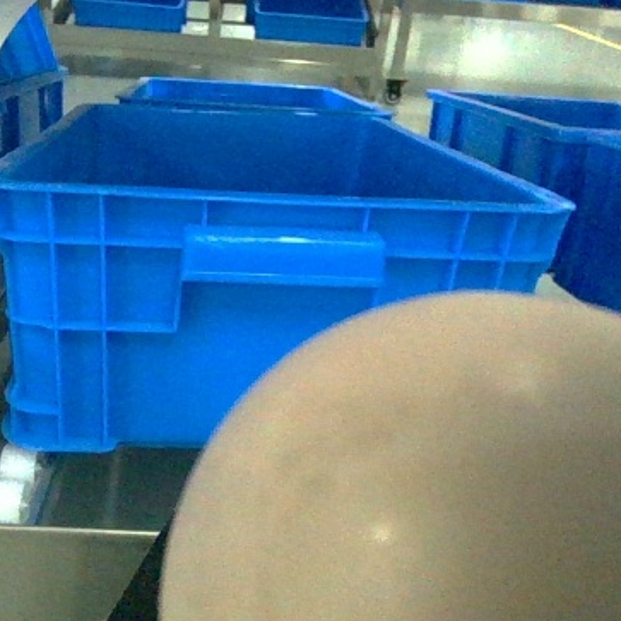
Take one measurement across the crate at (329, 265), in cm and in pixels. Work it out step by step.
Physical size ~ 29.8 cm
Edges: (8, 283), (553, 253)
Size in the image = sqrt((553 - 8)**2 + (283 - 253)**2) = 546 px
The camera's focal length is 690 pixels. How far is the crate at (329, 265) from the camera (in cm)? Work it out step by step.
Depth = focal length * physical size / size in the image = 690 * 29.8 / 546 = 37.7 cm
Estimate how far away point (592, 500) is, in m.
0.063
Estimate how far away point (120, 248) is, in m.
0.361
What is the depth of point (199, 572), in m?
0.075
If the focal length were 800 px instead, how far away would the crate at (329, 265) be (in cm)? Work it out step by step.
Depth = focal length * physical size / size in the image = 800 * 29.8 / 546 = 43.7 cm
